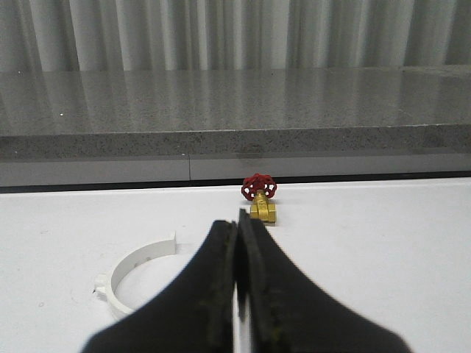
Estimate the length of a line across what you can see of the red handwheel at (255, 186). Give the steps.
Actual size ≈ 4.9 cm
Opposite edges: (241, 188), (275, 184)
Apparent size = √((275 - 241)² + (188 - 184)²) = 34 px
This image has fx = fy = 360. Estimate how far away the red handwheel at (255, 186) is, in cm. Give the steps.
Distance from the camera = focal length · actual size / apparent size = 360 · 4.9 / 34 = 51.9 cm
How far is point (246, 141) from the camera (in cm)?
56.6
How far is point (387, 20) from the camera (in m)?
1.033
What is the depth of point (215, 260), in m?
0.091
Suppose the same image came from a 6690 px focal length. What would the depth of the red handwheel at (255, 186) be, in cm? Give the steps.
Distance from the camera = focal length · actual size / apparent size = 6690 · 4.9 / 34 = 964.1 cm
